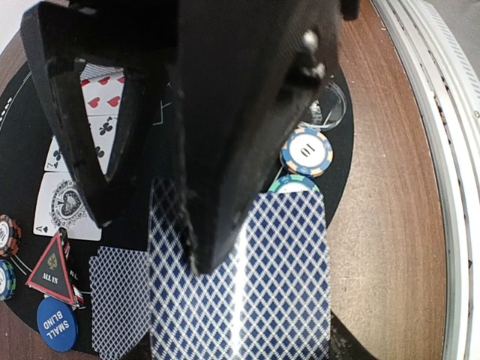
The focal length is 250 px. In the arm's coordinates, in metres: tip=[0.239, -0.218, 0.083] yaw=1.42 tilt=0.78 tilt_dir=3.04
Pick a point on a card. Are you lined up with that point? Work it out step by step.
Card: at (61, 208)
Going straight down, the gripper lands at: (249, 318)
Error right in the image: about -0.172 m
Error up in the image: about 0.063 m
Image right, in the arm's axes = (cos(yaw), sin(yaw)) = (cos(1.42), sin(1.42)) = (0.150, 0.989)
Image up, in the arm's axes = (-sin(yaw), cos(yaw)) = (-0.989, 0.150)
Move = error right * image right + error up * image up = -0.172 * (0.150, 0.989) + 0.063 * (-0.989, 0.150) = (-0.088, -0.161) m
Target = tip + move = (0.239, -0.218) + (-0.088, -0.161) = (0.151, -0.379) m
Length of the move = sqrt((-0.088)^2 + (-0.161)^2) = 0.183 m
Lined up (within 0.02 m)? 0.183 >= 0.02, so no
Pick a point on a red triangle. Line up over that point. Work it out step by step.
Red triangle: at (70, 300)
Going straight down, the gripper lands at: (249, 318)
Error right in the image: about -0.141 m
Error up in the image: about -0.014 m (measured parallel to the ground, though from here the point appears above the landing spot)
Image right, in the arm's axes = (cos(yaw), sin(yaw)) = (cos(1.42), sin(1.42)) = (0.150, 0.989)
Image up, in the arm's axes = (-sin(yaw), cos(yaw)) = (-0.989, 0.150)
Move = error right * image right + error up * image up = -0.141 * (0.150, 0.989) + (-0.014) * (-0.989, 0.150) = (-0.007, -0.142) m
Target = tip + move = (0.239, -0.218) + (-0.007, -0.142) = (0.232, -0.360) m
Length of the move = sqrt((-0.007)^2 + (-0.142)^2) = 0.142 m
Lined up before moving (within 0.02 m)? 0.142 >= 0.02, so no
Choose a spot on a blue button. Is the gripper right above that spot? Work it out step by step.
Blue button: at (57, 325)
Going straight down, the gripper lands at: (249, 318)
Error right in the image: about -0.163 m
Error up in the image: about -0.041 m
Image right, in the arm's axes = (cos(yaw), sin(yaw)) = (cos(1.42), sin(1.42)) = (0.150, 0.989)
Image up, in the arm's axes = (-sin(yaw), cos(yaw)) = (-0.989, 0.150)
Move = error right * image right + error up * image up = -0.163 * (0.150, 0.989) + (-0.041) * (-0.989, 0.150) = (0.016, -0.167) m
Target = tip + move = (0.239, -0.218) + (0.016, -0.167) = (0.255, -0.385) m
Length of the move = sqrt(0.016^2 + (-0.167)^2) = 0.168 m
Lined up (within 0.02 m)? 0.168 >= 0.02, so no
